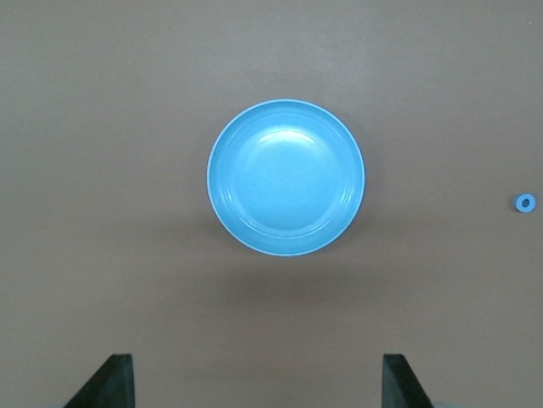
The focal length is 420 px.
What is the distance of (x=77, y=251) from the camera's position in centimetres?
58.7

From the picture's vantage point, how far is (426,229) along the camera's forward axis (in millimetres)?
556

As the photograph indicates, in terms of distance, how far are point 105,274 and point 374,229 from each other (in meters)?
0.374

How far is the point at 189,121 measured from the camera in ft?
1.803

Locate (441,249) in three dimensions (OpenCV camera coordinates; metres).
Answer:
(0.228, 0.061, 0.559)

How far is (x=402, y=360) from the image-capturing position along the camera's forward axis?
0.138 meters

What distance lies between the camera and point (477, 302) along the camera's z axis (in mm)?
569

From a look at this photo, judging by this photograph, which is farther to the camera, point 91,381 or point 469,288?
point 469,288

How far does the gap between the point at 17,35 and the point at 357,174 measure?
46.5 centimetres

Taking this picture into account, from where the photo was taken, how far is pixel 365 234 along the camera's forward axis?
1.841 ft

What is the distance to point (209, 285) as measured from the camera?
23.01 inches

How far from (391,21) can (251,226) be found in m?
0.312

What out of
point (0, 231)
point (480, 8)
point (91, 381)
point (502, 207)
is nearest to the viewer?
point (91, 381)

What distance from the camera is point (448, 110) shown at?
529mm

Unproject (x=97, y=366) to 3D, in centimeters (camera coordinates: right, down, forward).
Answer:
(-25.0, 23.3, 61.4)

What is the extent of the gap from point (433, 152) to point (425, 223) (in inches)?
3.69

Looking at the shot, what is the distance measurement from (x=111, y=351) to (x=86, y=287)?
100 millimetres

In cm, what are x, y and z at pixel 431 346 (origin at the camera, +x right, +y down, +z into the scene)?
(22.4, 19.9, 58.2)

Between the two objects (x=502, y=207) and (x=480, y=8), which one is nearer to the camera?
(x=480, y=8)

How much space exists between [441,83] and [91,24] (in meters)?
0.448

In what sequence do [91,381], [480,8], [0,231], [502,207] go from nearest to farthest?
1. [91,381]
2. [480,8]
3. [502,207]
4. [0,231]

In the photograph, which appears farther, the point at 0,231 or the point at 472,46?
the point at 0,231

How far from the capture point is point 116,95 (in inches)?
21.61
